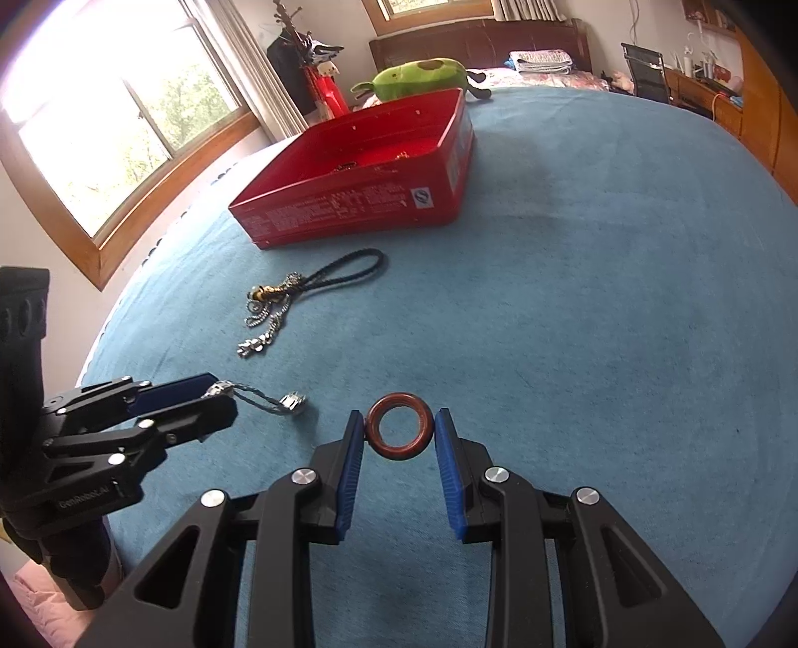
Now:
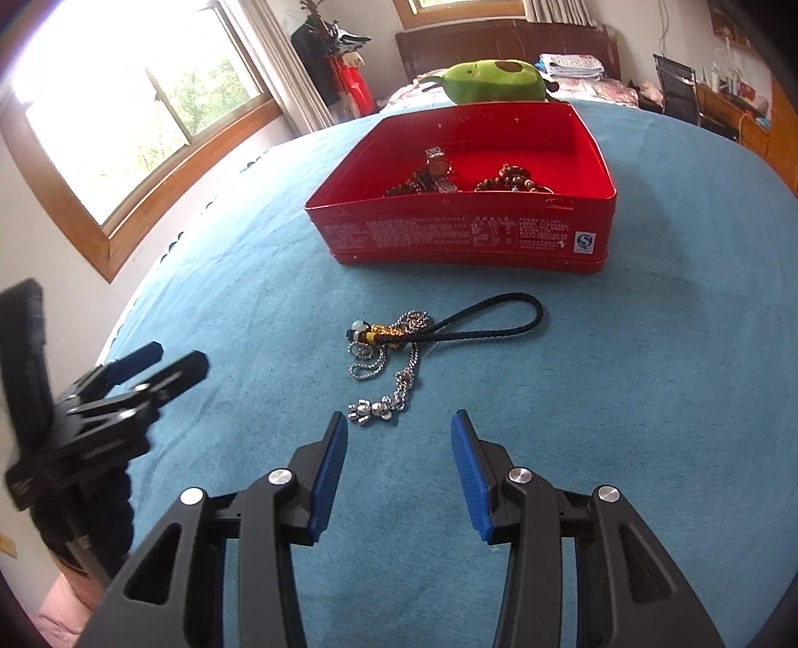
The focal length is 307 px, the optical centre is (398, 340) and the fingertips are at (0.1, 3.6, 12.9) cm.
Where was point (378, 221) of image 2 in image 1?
[272, 210]
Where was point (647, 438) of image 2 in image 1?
[467, 357]
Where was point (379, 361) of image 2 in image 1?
[264, 312]
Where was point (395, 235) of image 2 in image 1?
[286, 219]
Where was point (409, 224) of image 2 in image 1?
[291, 209]
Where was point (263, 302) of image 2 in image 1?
[205, 284]
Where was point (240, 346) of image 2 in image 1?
[185, 317]
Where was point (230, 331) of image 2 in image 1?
[181, 308]
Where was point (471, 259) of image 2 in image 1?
[345, 230]
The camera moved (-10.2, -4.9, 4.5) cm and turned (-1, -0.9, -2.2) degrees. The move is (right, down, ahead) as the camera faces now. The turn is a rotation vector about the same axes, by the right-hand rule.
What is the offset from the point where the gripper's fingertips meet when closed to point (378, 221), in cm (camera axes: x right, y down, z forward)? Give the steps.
In image 1: (272, 210)
Lens distortion: too large to triangulate
Estimated depth ~ 22.4 cm
Right of the camera ~ -1.6 cm
Down from the camera ~ -9.2 cm
From the fingertips = (right, down, depth) - fingertips = (-1.6, -9.2, 22.4) - (0.1, 3.6, 12.9) = (-1.7, -12.8, 9.5) cm
Between the fingers? no
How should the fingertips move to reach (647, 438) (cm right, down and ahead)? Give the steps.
In image 1: (467, 357)
Lens distortion: too large to triangulate
Estimated depth ~ 12.7 cm
Right of the camera ~ 14.4 cm
Down from the camera ~ 5.7 cm
From the fingertips = (right, down, depth) - fingertips = (14.4, 5.7, 12.7) - (0.1, 3.6, 12.9) = (14.3, 2.1, -0.2) cm
Between the fingers? no
